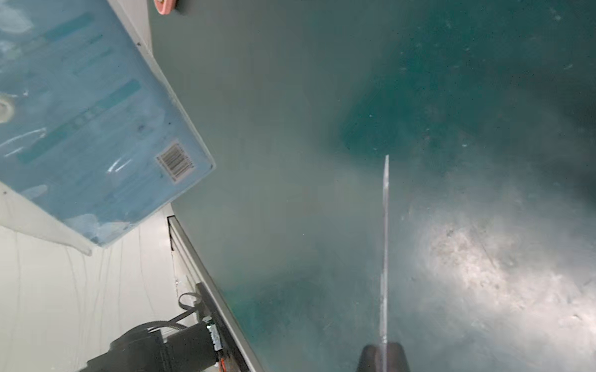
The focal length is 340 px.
Q1. At what distance from the camera does the spot at [359, 39] appear in mm? Tell me briefly.
A1. 182 mm or so.

Q2. For this image, is the spot at [413, 256] less than 76 mm away from the camera? Yes or no?
A2. no

Q3. Between the barcode at [173, 162] and the spot at [29, 163], which is at greater depth? Tell me briefly.
A3. The barcode at [173, 162].

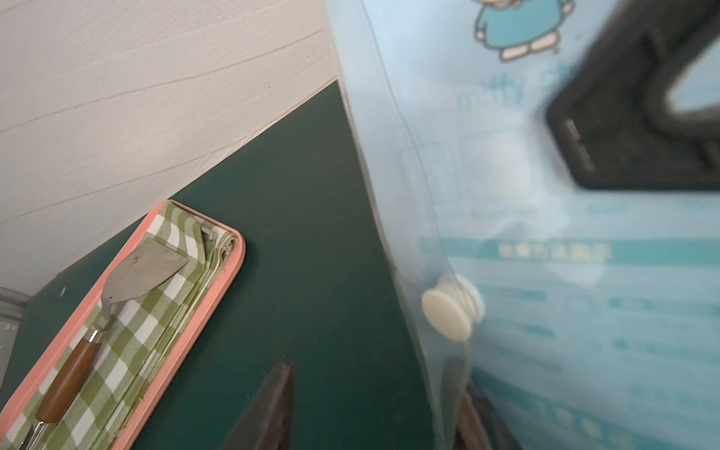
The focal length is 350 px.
Q4. At what distance from the camera does the spot at [316, 354] appear in mm? Tell me briefly.
A4. 294 mm or so.

Q5. For this image, is the spot at [156, 2] less than 200 mm away from the camera? Yes or no?
A5. no

Q6. Between the spot at [318, 120] and the spot at [400, 96], which is at greater depth? Tell me briefly.
A6. The spot at [318, 120].

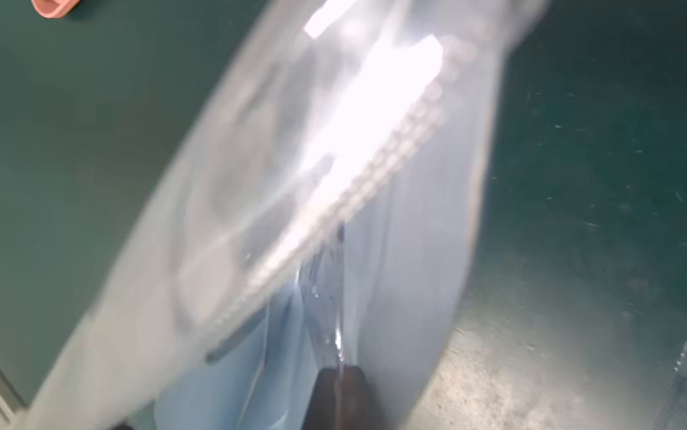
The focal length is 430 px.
Q7. At what distance from the camera does the spot at [138, 39] appear in mm? Tell me briefly.
A7. 305 mm or so.

Q8. For this image, is the spot at [607, 270] less than 400 mm away from the camera? Yes or no?
A8. yes

Q9. Between the spot at [89, 54] and the spot at [661, 402], which is at greater depth? Tell me briefly.
A9. The spot at [89, 54].

